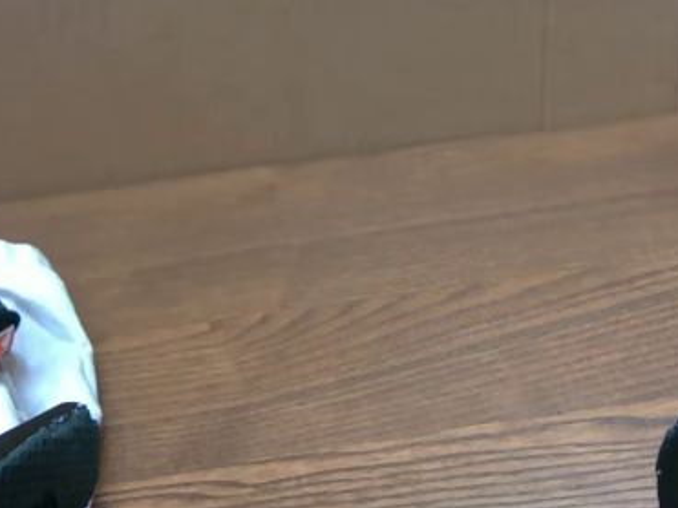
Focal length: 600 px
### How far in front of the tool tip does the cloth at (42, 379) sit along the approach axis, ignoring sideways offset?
About 19.1 centimeters.

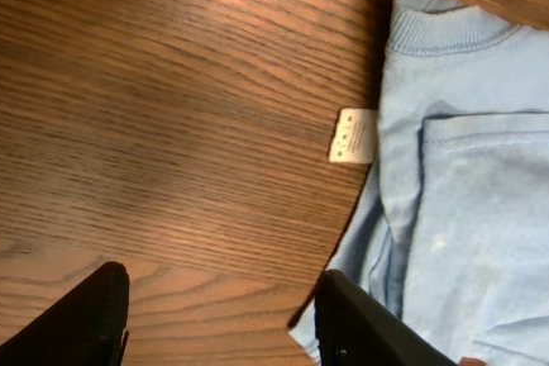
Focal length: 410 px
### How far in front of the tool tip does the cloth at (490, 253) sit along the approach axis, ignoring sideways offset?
About 8.8 centimeters.

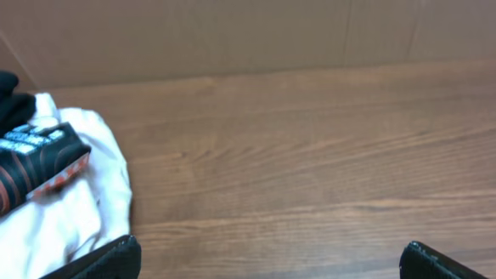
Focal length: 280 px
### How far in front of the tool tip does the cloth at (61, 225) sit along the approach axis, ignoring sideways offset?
About 11.3 centimeters.

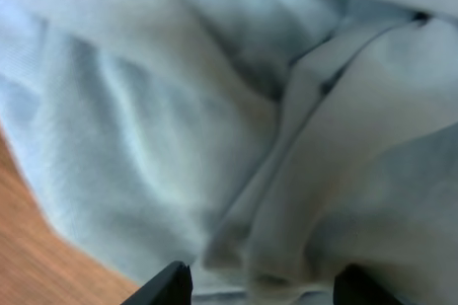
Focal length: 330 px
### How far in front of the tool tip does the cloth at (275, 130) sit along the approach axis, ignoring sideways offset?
About 2.1 centimeters.

